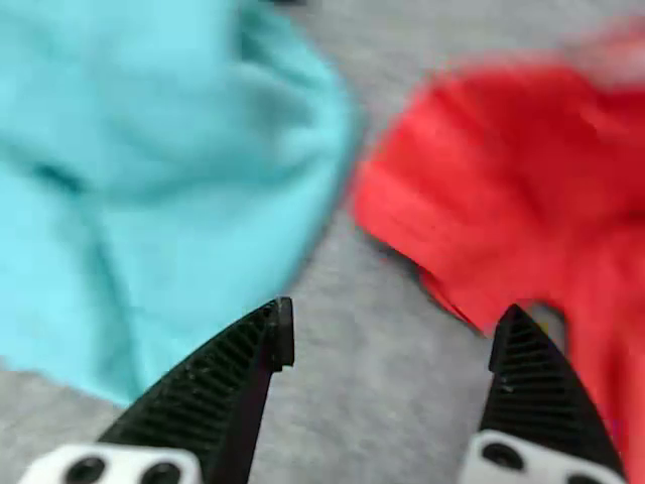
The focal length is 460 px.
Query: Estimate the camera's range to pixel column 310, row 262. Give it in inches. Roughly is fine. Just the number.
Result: 9
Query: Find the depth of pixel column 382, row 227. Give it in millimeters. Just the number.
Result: 229
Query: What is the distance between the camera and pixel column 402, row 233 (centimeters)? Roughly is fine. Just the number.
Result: 23
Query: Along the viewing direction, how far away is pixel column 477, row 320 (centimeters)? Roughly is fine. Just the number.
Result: 23
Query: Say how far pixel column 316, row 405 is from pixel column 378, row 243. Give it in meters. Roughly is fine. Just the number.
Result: 0.09
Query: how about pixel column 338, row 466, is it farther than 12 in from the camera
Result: no
